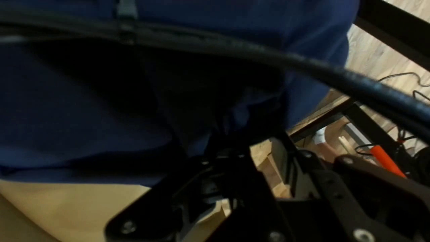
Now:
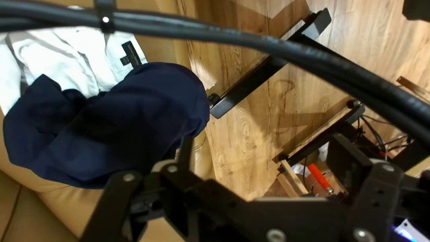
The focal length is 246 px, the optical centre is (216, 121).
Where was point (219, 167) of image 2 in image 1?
hidden
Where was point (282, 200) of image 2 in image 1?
on the gripper
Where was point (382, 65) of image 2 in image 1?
hidden
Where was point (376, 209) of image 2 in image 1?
on the gripper
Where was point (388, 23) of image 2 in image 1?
out of view
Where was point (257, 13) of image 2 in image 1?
out of view
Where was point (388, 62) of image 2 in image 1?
hidden
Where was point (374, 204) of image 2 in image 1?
on the gripper
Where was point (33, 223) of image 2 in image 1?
out of view
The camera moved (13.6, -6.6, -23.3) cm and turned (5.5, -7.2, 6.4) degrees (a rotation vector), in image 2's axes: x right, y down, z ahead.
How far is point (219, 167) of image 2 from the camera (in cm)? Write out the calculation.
In image 1: hidden, so can't triangulate
Depth by eye ≈ 156.0 cm
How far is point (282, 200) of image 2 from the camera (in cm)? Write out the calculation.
In image 1: it moves with the camera, so can't triangulate
Depth by eye ≈ 9.7 cm
